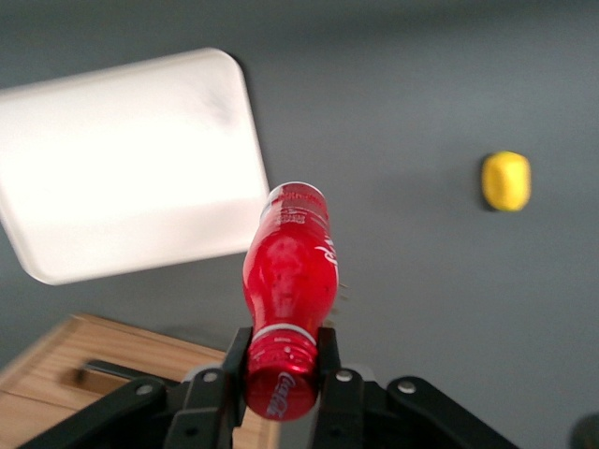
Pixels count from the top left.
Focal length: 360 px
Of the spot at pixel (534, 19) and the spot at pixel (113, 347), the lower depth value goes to the spot at pixel (534, 19).
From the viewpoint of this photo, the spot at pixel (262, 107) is 47.0 centimetres away.
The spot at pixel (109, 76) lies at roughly 45.7 centimetres from the camera.
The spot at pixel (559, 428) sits 64.2 centimetres from the camera.
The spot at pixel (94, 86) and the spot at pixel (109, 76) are 2.5 centimetres apart.
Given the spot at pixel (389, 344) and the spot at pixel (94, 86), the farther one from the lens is the spot at pixel (389, 344).
